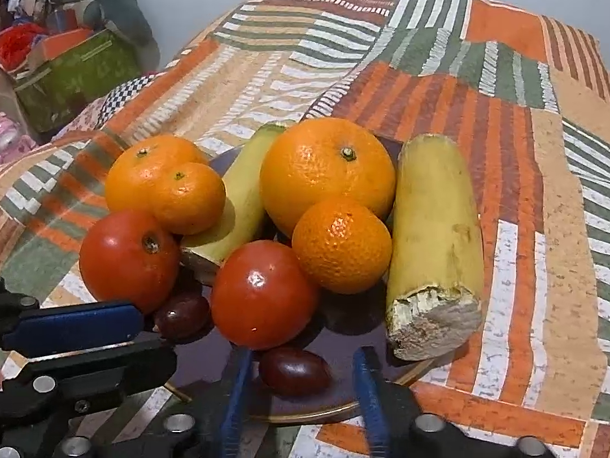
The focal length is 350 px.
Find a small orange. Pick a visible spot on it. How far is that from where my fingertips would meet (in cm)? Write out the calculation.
Where the fingertips would meet: pixel (303, 369), depth ≈ 12.9 cm
Small orange: pixel (340, 243), depth ≈ 11.9 cm
Ahead = object depth − fingertip depth = 11.9 − 12.9 = -1.0 cm
Right of the fingertips ≈ 1.2 cm
Down from the fingertips ≈ -4.7 cm
Straight-line distance = √(ahead² + right² + down²) = √((-1.0)² + 1.2² + (-4.7)²) = 5.0 cm
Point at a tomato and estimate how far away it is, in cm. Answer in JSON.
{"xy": [265, 299], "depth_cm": 12.8}
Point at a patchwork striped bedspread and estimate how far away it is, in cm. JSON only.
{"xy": [594, 353], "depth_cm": 11.4}
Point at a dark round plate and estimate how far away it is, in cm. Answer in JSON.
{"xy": [343, 325], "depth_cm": 15.2}
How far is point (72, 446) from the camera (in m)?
0.062
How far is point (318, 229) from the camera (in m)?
0.124
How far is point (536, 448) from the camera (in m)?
0.060
